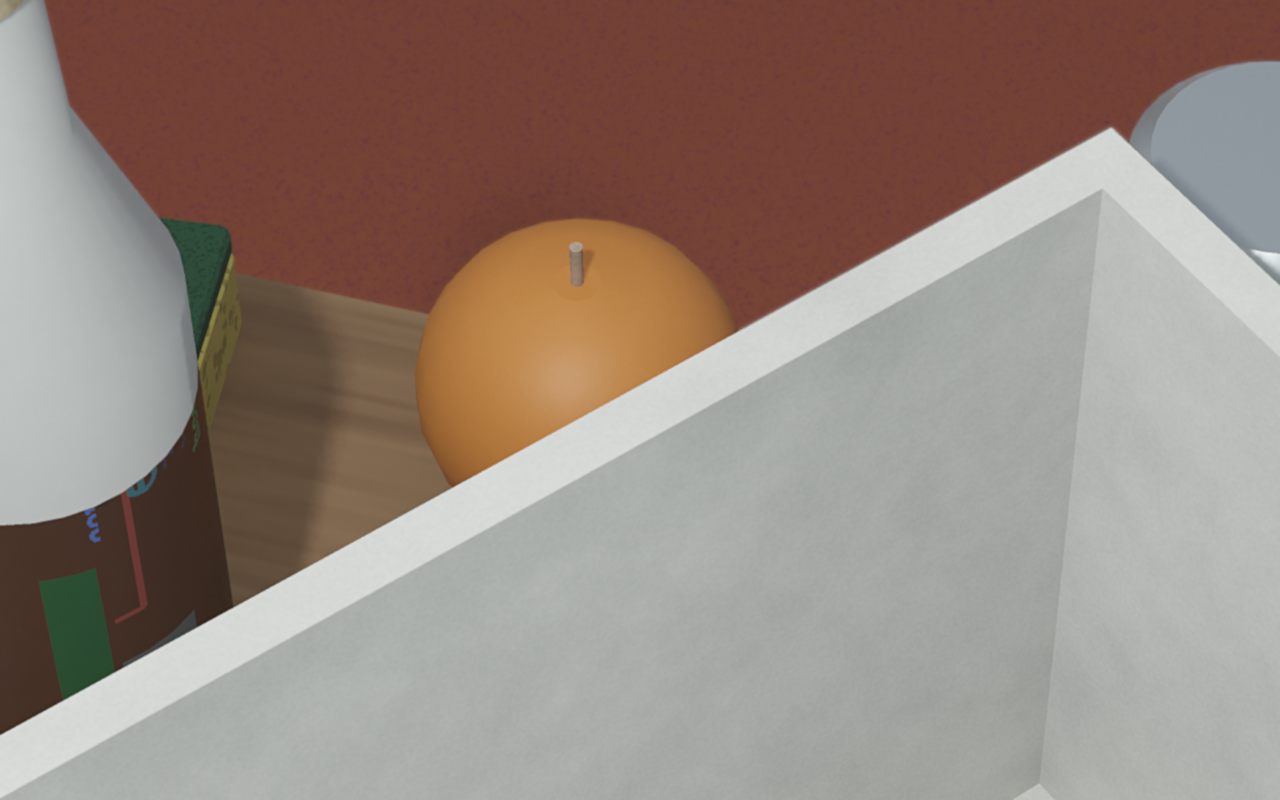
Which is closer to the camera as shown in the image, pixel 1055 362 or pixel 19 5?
pixel 19 5

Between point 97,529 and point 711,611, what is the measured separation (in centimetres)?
10.6

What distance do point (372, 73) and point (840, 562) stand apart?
124.5 cm

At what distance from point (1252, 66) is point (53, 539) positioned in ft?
0.730

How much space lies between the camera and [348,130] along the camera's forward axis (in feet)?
6.230

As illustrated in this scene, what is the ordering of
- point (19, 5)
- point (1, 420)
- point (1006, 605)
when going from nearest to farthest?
point (19, 5) < point (1, 420) < point (1006, 605)

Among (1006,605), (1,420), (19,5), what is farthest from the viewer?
(1006,605)

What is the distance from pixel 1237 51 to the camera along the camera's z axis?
1923 mm

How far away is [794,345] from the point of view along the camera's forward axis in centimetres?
65.0

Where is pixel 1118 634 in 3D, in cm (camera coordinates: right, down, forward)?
(8.4, 4.1, 74.0)

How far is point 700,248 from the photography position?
185.1cm

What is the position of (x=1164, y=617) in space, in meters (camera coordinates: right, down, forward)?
(0.090, 0.037, 0.722)

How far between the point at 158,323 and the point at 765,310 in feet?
3.756

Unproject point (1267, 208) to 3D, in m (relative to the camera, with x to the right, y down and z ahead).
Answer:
(0.106, -0.032, 0.715)

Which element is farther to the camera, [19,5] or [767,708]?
[767,708]

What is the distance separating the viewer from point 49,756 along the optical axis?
603 mm

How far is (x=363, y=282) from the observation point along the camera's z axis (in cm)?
184.1

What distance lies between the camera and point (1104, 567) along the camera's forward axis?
2.403 feet

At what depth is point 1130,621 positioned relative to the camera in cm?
73.4

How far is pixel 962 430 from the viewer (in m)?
0.694

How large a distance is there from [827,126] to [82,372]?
1.234 metres

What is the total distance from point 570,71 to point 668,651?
125.2 centimetres
